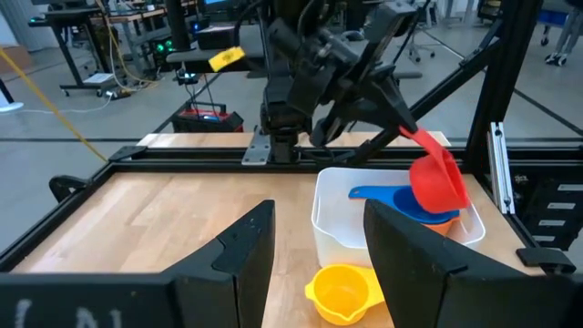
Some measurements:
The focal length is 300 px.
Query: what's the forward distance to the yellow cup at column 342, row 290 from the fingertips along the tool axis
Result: 170 mm
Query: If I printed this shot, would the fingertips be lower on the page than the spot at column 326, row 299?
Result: nope
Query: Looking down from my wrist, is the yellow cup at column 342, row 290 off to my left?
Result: nope
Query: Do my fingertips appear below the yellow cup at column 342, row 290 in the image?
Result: nope
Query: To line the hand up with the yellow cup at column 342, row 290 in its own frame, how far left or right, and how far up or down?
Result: 45 mm right, 191 mm down
